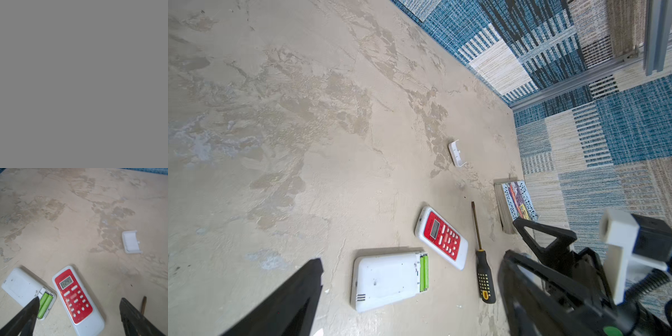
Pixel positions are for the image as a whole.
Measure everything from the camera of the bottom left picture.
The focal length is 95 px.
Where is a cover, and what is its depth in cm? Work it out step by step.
Pixel: (131, 242)
Edges: (128, 230), (133, 253)
Span in pixels = √((133 - 128)² + (253 - 230)²) = 24 px
Real span ≈ 5.6 cm
Distance from the camera = focal length · real span / span in pixels = 95 · 5.6 / 24 = 22.2 cm
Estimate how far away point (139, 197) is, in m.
0.293
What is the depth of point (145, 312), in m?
0.182
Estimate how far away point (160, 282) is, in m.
0.199
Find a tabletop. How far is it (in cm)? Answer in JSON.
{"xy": [77, 211], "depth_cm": 30.3}
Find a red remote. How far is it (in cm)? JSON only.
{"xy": [74, 295], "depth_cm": 19.2}
